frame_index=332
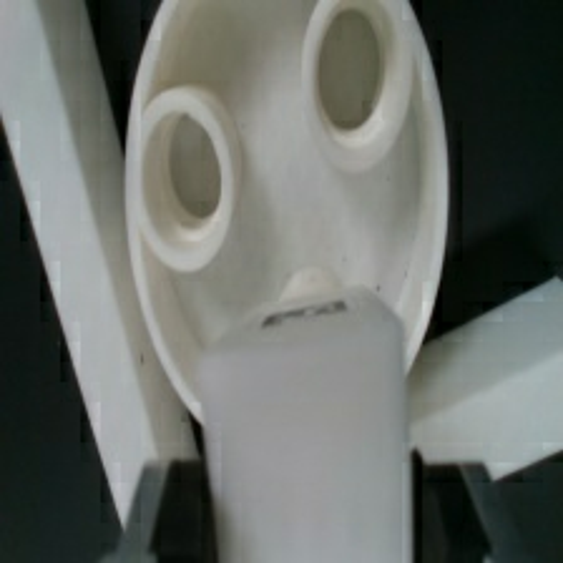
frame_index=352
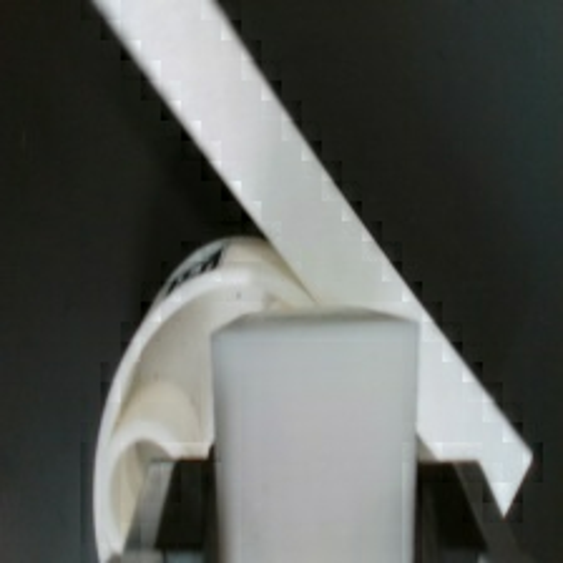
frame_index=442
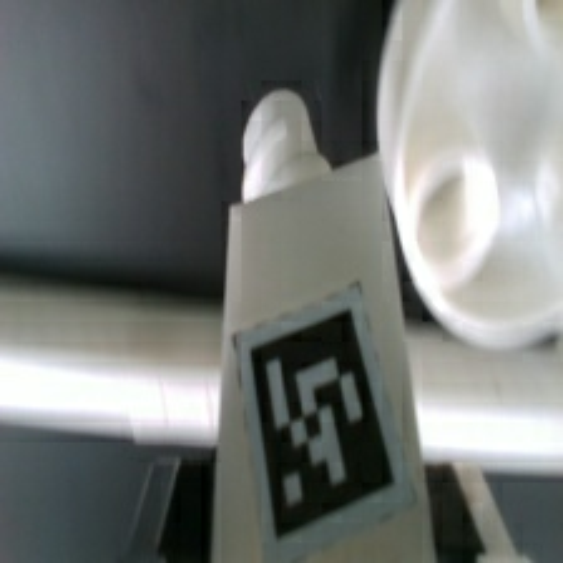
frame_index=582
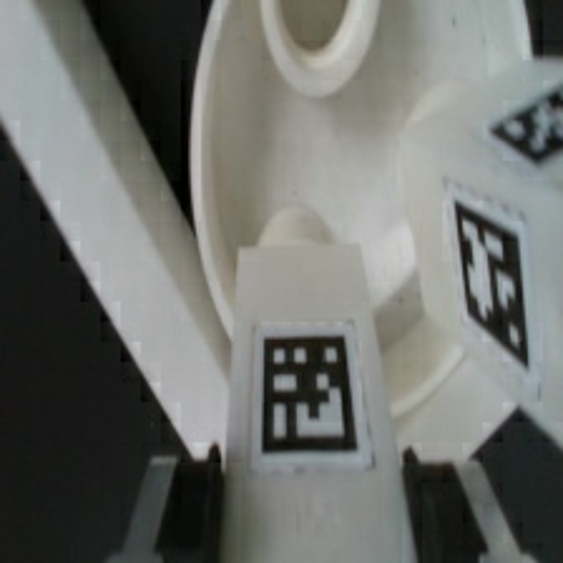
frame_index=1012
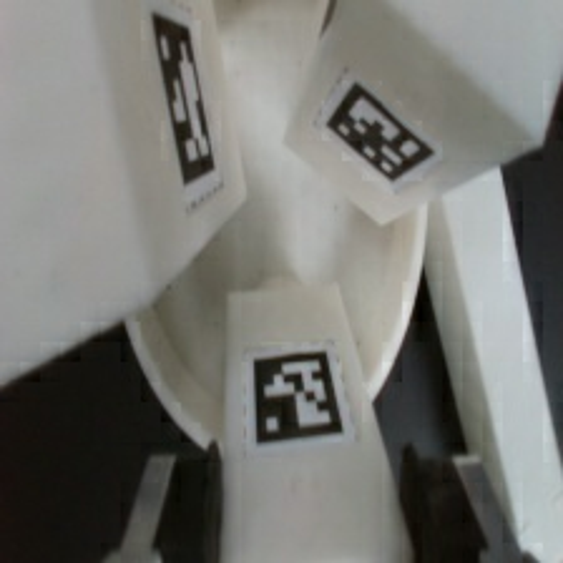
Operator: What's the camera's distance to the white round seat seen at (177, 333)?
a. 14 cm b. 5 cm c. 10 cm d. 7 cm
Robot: a
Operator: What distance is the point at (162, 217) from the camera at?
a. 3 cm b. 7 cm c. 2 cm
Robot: b
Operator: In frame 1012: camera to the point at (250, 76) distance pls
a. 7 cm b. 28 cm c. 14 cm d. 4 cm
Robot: c
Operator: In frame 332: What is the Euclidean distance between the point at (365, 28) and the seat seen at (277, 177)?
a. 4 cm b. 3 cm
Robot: a
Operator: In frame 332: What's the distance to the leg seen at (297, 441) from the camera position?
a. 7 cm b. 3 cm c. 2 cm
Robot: a
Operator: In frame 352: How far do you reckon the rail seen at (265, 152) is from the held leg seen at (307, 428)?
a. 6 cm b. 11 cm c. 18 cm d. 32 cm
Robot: a
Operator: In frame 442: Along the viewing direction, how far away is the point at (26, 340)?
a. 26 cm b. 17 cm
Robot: b
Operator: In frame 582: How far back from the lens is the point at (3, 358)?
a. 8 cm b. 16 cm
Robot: b
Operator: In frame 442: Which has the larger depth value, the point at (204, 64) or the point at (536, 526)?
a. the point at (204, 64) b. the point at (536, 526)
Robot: b
